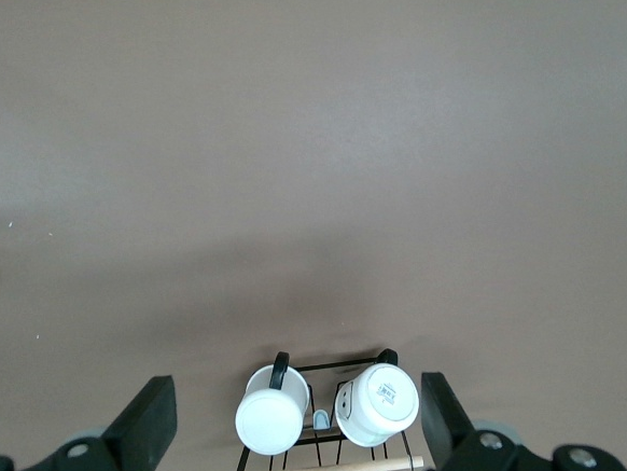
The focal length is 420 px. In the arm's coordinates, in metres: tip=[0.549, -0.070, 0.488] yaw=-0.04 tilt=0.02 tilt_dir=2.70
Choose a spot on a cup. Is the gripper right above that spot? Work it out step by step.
Cup: at (270, 413)
Going straight down, the gripper lands at: (323, 234)
Offset right in the image ≈ -0.067 m
Offset up in the image ≈ -0.209 m
Image right, in the arm's axes = (cos(yaw), sin(yaw)) = (cos(-0.04), sin(-0.04)) = (0.999, -0.040)
Image up, in the arm's axes = (-sin(yaw), cos(yaw)) = (0.040, 0.999)
Move = offset right · image right + offset up · image up = -0.067 · (0.999, -0.040) + (-0.209) · (0.040, 0.999) = (-0.075, -0.206) m
Target = tip + move = (0.549, -0.070) + (-0.075, -0.206) = (0.474, -0.276) m
Length of the move = √((-0.075)² + (-0.206)²) = 0.219 m
Lined up (within 0.02 m)? 0.219 ≥ 0.02, so no
